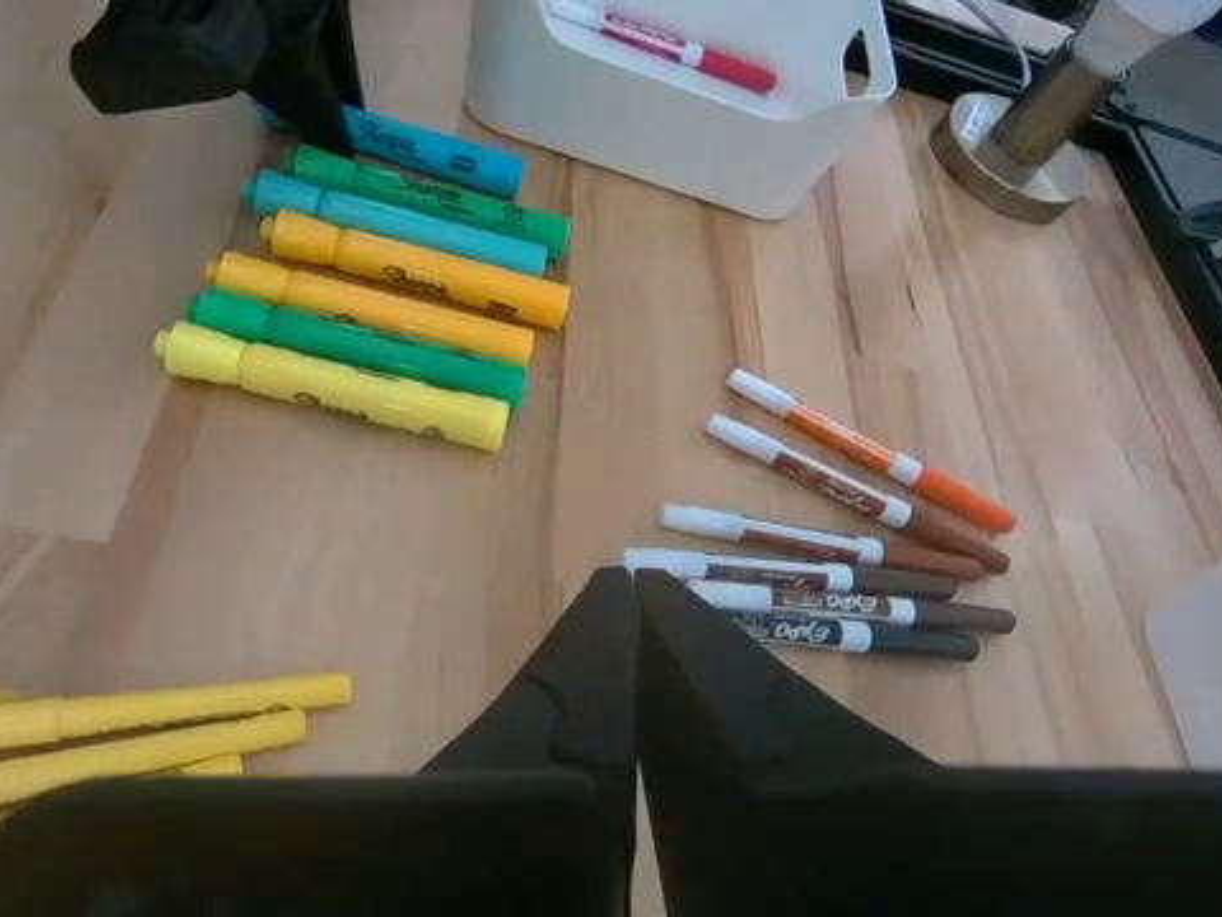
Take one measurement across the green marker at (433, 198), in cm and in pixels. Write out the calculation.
Actual span ≈ 11.8 cm
Edges: (291, 154), (568, 241)
Span in the image = √((568 − 291)² + (241 − 154)²) = 290 px
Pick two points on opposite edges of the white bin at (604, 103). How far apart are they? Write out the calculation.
Actual span ≈ 18.8 cm
Edges: (469, 109), (877, 109)
Span in the image = 877 − 469 = 408 px
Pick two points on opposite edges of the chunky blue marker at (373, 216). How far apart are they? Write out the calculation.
Actual span ≈ 12.1 cm
Edges: (245, 188), (546, 254)
Span in the image = √((546 − 245)² + (254 − 188)²) = 308 px
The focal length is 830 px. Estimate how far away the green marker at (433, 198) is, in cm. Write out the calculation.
Depth = focal length × actual span / span in the image = 830 × 11.8 / 290 = 33.8 cm
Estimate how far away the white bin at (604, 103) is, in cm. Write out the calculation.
Depth = focal length × actual span / span in the image = 830 × 18.8 / 408 = 38.2 cm
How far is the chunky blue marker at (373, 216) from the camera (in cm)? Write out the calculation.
Depth = focal length × actual span / span in the image = 830 × 12.1 / 308 = 32.6 cm
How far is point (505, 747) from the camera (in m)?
0.06
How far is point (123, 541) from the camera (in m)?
0.25
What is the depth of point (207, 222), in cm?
32.2
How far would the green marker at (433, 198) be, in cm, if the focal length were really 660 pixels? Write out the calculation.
Depth = focal length × actual span / span in the image = 660 × 11.8 / 290 = 26.9 cm
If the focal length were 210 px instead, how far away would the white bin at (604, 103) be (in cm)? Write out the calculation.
Depth = focal length × actual span / span in the image = 210 × 18.8 / 408 = 9.7 cm
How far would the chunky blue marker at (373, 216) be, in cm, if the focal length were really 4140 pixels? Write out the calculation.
Depth = focal length × actual span / span in the image = 4140 × 12.1 / 308 = 162.6 cm
